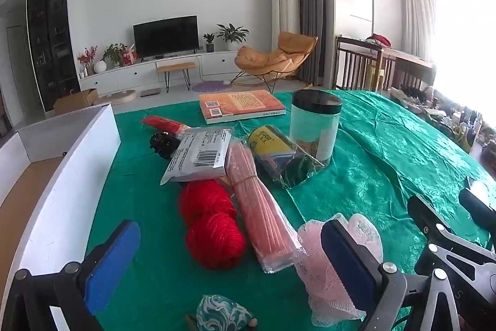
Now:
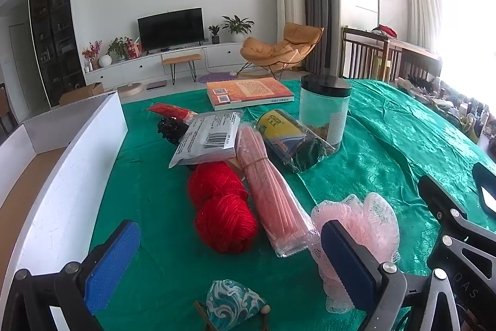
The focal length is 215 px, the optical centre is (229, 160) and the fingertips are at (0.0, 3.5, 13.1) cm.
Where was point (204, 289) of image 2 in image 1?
[194, 303]
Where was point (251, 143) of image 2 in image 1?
[241, 160]
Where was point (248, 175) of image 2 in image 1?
[237, 192]
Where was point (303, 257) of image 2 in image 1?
[290, 274]
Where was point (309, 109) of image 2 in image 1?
[299, 124]
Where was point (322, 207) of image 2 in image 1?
[308, 226]
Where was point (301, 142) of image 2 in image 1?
[290, 160]
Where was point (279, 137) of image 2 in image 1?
[269, 153]
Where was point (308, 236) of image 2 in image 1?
[295, 252]
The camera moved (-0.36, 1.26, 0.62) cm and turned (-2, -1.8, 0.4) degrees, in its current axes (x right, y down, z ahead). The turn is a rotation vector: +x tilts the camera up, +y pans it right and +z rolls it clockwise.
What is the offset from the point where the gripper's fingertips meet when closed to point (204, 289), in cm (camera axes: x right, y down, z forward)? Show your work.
Same point in image 1: (194, 303)
Lens distortion: too large to triangulate
Depth by eye ≈ 17.7 cm
Right of the camera ≈ -2.4 cm
Down from the camera ≈ 12.3 cm
From the fingertips = (right, down, depth) - fingertips = (-2.4, 12.3, 17.7) - (0.0, 3.5, 13.1) = (-2.4, 8.8, 4.6) cm
Between the fingers? no
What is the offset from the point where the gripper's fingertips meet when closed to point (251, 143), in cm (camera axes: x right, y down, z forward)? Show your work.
Same point in image 1: (241, 160)
Lens distortion: small
Corrected for the turn = (241, 160) rotated by (2, 1.8, -0.4) degrees = (248, 152)
Disparity in y = 152 - 143 = 9 px, too small to triangulate
Depth by eye ≈ 28.3 cm
Right of the camera = (x - centre x) · depth / focal length = (251 - 229) · 28.3 / 215 = 2.9 cm
Down from the camera = (y - centre y) · depth / focal length = (143 - 160) · 28.3 / 215 = -2.2 cm
From the fingertips = (right, down, depth) - fingertips = (2.9, -2.2, 28.3) - (0.0, 3.5, 13.1) = (2.9, -5.7, 15.2) cm
Between the fingers? no
